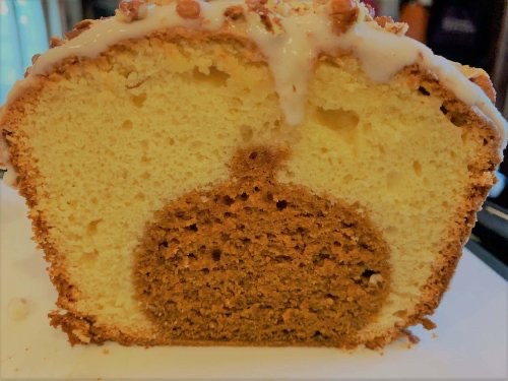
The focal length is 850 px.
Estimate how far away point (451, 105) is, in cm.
18.1
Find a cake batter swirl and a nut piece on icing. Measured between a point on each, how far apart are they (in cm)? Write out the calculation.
Cake batter swirl: pixel (261, 263), depth: about 20.3 cm
Nut piece on icing: pixel (391, 25), depth: about 18.1 cm
Gap in the image plane: about 6.0 cm
Depth gap = 20.3 - 18.1 = 2.2 cm
Straight-line distance = sqrt(gap in the image plane^2 + depth gap^2) = sqrt(6.0^2 + 2.2^2) = 6.4 cm
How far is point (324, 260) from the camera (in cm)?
20.2
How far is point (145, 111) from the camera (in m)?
0.18
